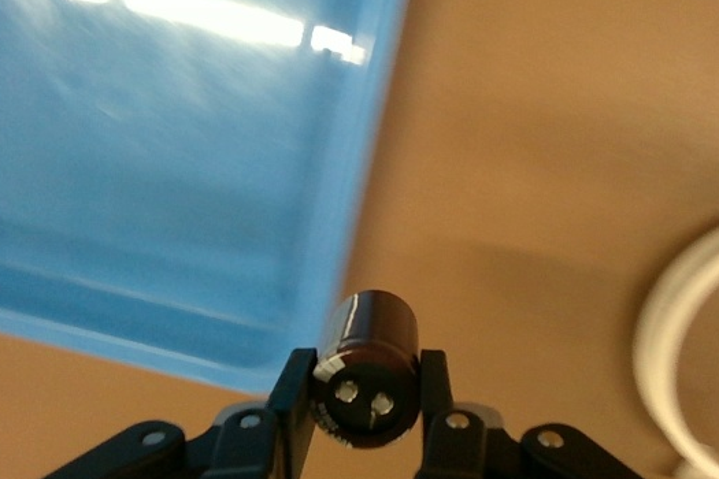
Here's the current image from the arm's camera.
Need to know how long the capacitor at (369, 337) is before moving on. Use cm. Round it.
5 cm
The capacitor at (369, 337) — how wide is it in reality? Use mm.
28 mm
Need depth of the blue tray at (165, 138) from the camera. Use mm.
285 mm
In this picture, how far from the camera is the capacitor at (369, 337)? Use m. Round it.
0.14 m
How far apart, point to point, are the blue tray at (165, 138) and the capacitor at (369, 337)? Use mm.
198 mm
